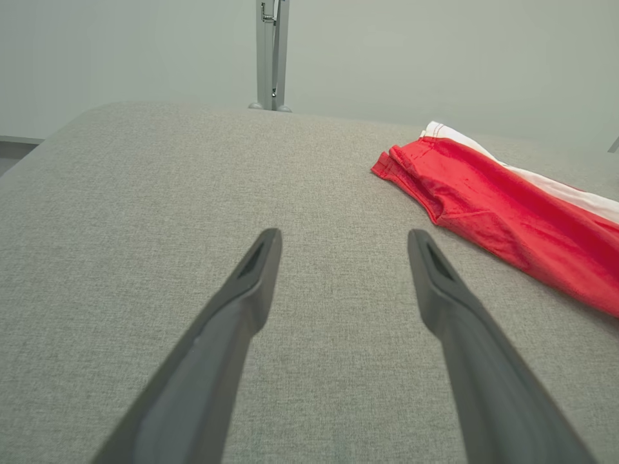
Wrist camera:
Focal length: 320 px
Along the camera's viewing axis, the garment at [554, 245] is 25.1 cm out.
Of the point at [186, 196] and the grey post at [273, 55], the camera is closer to the point at [186, 196].
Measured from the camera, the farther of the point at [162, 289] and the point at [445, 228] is the point at [445, 228].
